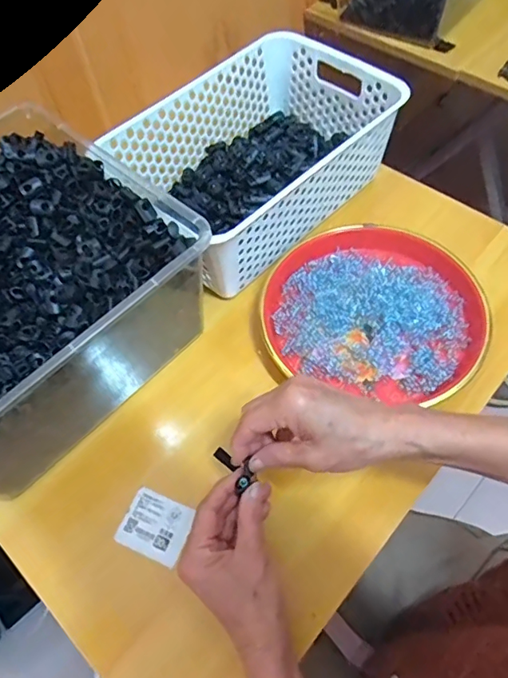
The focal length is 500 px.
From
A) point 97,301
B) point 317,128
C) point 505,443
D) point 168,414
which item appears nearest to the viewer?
point 505,443

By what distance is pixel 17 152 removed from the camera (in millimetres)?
472

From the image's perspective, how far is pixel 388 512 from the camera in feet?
1.394

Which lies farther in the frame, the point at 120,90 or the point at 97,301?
the point at 120,90

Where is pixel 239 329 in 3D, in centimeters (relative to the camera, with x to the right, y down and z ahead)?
(-1.6, -1.1, 52.4)

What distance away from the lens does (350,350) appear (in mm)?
498

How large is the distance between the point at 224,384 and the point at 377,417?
19.4 centimetres

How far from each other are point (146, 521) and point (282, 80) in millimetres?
557

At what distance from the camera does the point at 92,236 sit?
17.75 inches

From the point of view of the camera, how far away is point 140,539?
16.74 inches

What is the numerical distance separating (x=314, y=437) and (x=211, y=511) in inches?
3.99

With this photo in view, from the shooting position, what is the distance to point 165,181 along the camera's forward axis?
61.1 cm

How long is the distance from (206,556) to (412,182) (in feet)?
1.626

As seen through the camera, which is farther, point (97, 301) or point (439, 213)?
point (439, 213)

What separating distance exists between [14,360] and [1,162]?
20.0 centimetres

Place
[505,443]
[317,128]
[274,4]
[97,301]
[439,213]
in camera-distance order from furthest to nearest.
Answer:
1. [274,4]
2. [317,128]
3. [439,213]
4. [97,301]
5. [505,443]

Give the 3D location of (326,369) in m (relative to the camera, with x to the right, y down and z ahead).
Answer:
(0.071, 0.030, 0.490)

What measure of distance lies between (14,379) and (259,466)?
8.02 inches

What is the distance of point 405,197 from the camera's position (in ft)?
2.025

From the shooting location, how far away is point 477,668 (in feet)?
1.037

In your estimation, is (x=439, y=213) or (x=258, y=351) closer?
(x=258, y=351)

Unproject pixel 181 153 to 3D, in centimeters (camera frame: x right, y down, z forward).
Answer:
(-8.8, -22.5, 60.5)

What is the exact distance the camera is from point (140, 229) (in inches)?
17.34
